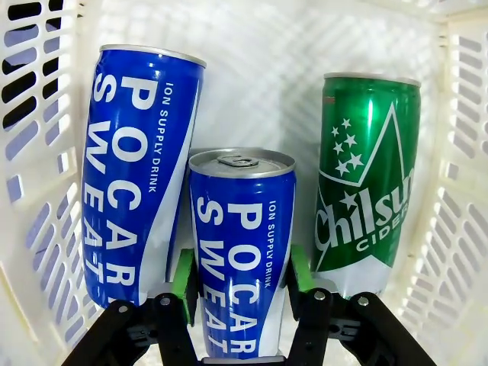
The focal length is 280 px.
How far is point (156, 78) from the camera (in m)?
0.10
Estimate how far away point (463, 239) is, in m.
0.13
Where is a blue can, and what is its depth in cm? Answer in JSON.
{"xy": [242, 243], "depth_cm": 11.3}
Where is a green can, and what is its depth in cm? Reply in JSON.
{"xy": [364, 174], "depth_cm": 11.6}
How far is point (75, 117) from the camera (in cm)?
13.5
